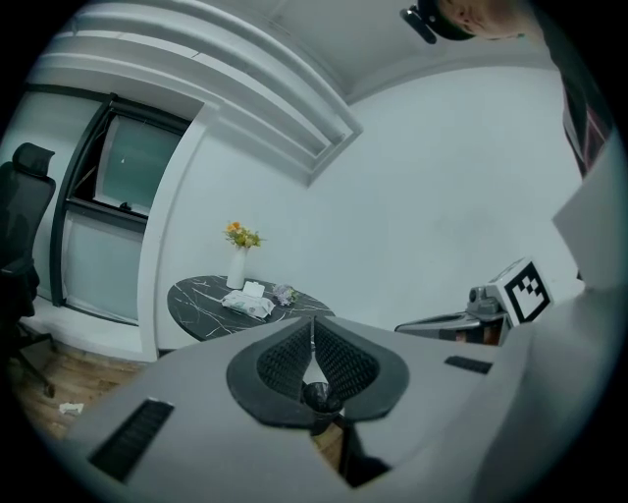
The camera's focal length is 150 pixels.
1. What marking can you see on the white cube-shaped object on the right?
It has a black square marker with a blocky white pattern inside.
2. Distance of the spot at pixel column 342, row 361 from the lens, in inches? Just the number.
2.7
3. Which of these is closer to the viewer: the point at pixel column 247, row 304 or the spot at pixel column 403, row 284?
point at pixel column 247, row 304
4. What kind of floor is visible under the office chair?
Brown wood-look flooring
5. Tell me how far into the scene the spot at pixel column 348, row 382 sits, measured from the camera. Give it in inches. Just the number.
2.4
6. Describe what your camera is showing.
Your gripper is in front of a white-walled room with a dark round table holding a vase of flowers, a black office chair by a window, and part of a person at the upper right.
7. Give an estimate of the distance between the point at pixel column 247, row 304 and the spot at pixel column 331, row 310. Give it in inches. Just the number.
18.5
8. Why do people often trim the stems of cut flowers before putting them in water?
A fresh cut helps the stems take up water, so the flowers last longer.
